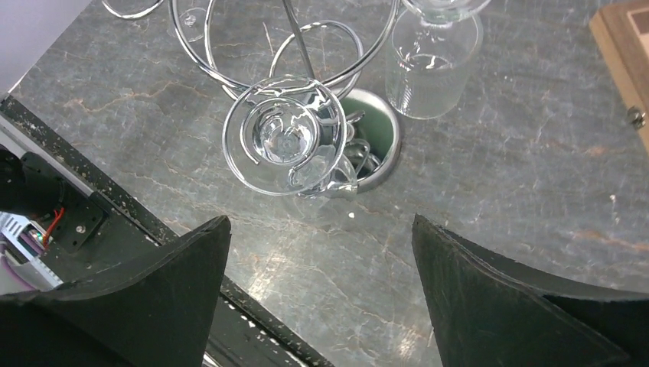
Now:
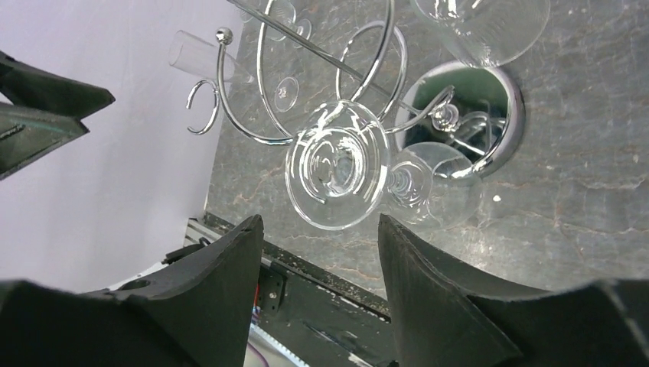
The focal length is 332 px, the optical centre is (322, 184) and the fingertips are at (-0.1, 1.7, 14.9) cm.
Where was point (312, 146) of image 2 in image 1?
[267, 106]
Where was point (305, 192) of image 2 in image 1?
[240, 146]
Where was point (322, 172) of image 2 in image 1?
[263, 134]
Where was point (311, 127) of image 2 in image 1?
[269, 87]
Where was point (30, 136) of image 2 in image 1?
out of view
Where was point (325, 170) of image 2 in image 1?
[266, 134]
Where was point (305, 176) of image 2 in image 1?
[246, 131]
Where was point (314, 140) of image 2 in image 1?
[270, 101]
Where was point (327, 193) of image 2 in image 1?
[263, 156]
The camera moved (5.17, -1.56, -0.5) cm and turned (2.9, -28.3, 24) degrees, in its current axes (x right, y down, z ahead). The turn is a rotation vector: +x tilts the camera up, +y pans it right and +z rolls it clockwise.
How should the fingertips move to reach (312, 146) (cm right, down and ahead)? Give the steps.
Match in image 1: (267, 106)
Lens distortion: small
With the camera's turn undone = (267, 106) rotated by (-2.9, 28.3, -24) degrees = (406, 117)
Shift in x = 406 − 312 = 94 px
Pixels from centre = 406 − 322 = 84 px
Depth = (focal length × move right − pixels from centre × move ahead) ÷ shift = (332 × 5.17 − 84 × (-0.5)) ÷ 94 = (1716.44 − (-42)) ÷ 94 = 1758.44 ÷ 94 = 18.7 cm
Right of the camera = (x − centre x) × depth ÷ focal length = (312 − 322) × 18.7 ÷ 332 = -0.6 cm
Down from the camera = (y − centre y) × depth ÷ focal length = (146 − 184) × 18.7 ÷ 332 = -2.1 cm
Offset = (right, down, depth) − fingertips = (-0.6, -2.1, 18.7) − (-0.1, 1.7, 14.9) = (-0.5, -3.8, 3.8) cm
If I closed now, would that point be between the fingertips? no
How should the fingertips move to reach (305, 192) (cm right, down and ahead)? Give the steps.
Match in image 1: (240, 146)
Lens distortion: small
With the camera's turn undone = (240, 146) rotated by (-2.9, 28.3, -24) degrees = (398, 165)
Shift in x = 398 − 305 = 93 px
Pixels from centre = 398 − 322 = 76 px
Depth = (focal length × move right − pixels from centre × move ahead) ÷ shift = (332 × 5.17 − 76 × (-0.5)) ÷ 93 = (1716.44 − (-38)) ÷ 93 = 1754.44 ÷ 93 = 18.9 cm
Right of the camera = (x − centre x) × depth ÷ focal length = (305 − 322) × 18.9 ÷ 332 = -1.0 cm
Down from the camera = (y − centre y) × depth ÷ focal length = (192 − 184) × 18.9 ÷ 332 = 0.5 cm
Offset = (right, down, depth) − fingertips = (-1.0, 0.5, 18.9) − (-0.1, 1.7, 14.9) = (-0.9, -1.2, 4.0) cm
If I closed now, would that point be between the fingertips? no
